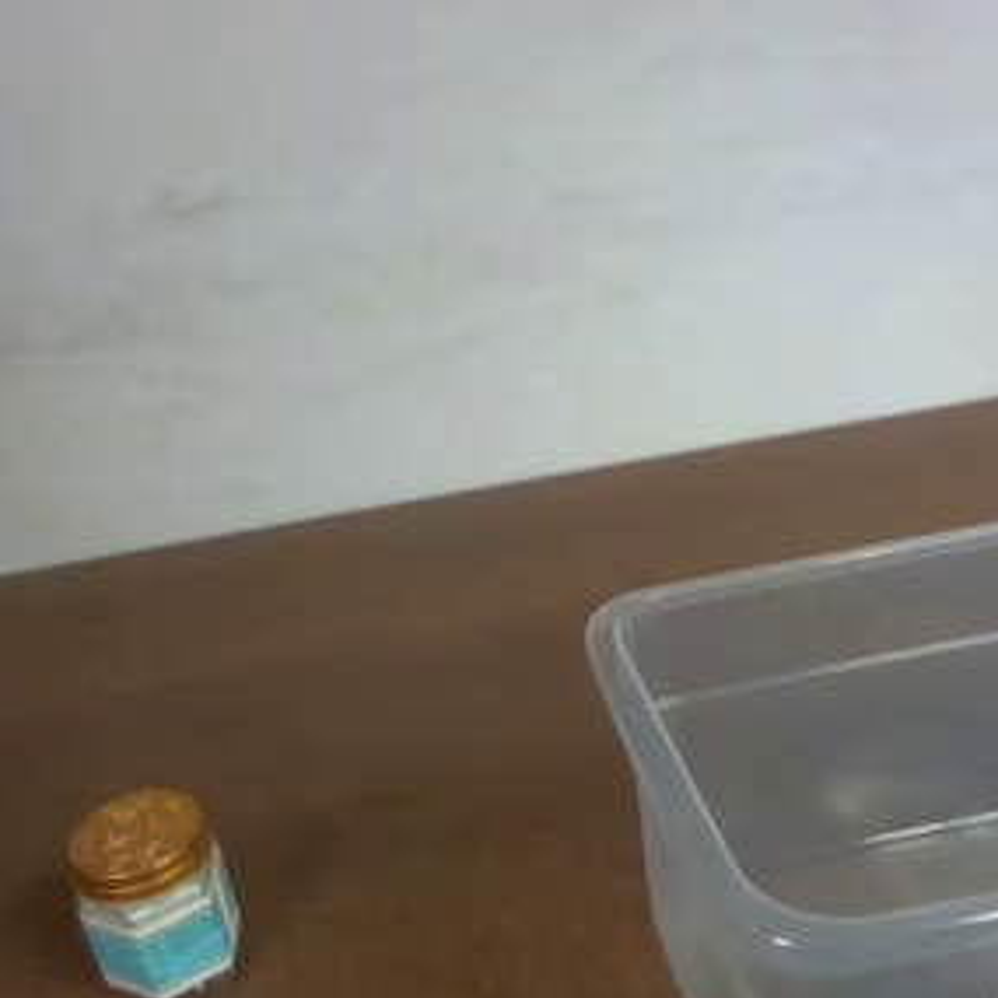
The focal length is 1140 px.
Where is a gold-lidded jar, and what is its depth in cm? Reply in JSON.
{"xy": [155, 898], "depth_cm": 31.4}
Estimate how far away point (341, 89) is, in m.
0.53
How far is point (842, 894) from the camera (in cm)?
33.4
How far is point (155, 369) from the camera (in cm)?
57.4
